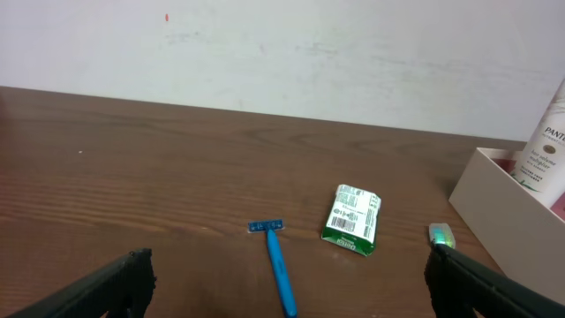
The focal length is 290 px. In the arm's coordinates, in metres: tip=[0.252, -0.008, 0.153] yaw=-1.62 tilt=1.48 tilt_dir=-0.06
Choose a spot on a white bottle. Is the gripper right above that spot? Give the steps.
White bottle: pixel (538, 172)
Spot straight below the gripper: below the image
Offset right in the image ≈ 0.283 m
Offset up in the image ≈ 0.191 m
Image right, in the arm's axes = (cos(yaw), sin(yaw)) = (cos(-1.62), sin(-1.62)) = (-0.049, -0.999)
Image up, in the arm's axes = (-sin(yaw), cos(yaw)) = (0.999, -0.049)
Move = offset right * image right + offset up * image up = 0.283 * (-0.049, -0.999) + 0.191 * (0.999, -0.049) = (0.177, -0.292) m
Target = tip + move = (0.252, -0.008) + (0.177, -0.292) = (0.429, -0.300) m
Length of the move = sqrt(0.177^2 + (-0.292)^2) = 0.341 m
Lined up (within 0.02 m)? 0.341 >= 0.02, so no
